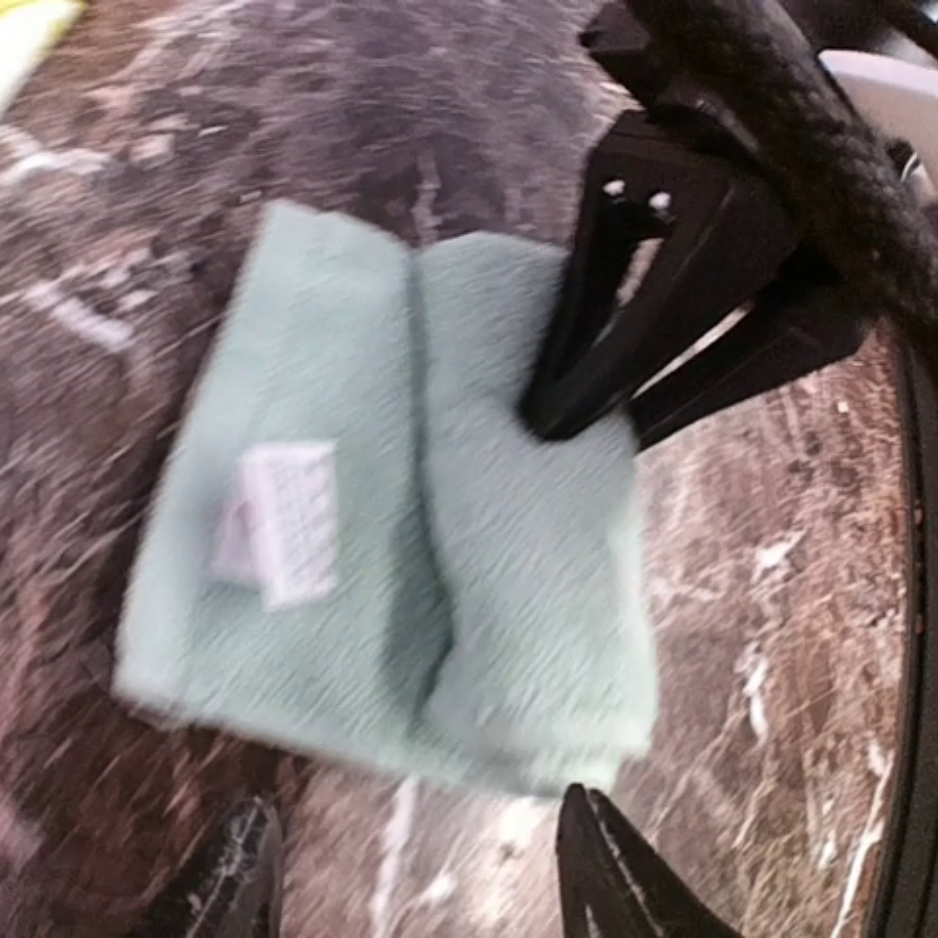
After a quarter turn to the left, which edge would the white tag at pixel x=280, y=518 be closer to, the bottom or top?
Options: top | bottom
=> bottom
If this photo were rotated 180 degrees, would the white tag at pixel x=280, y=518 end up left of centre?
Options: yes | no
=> no
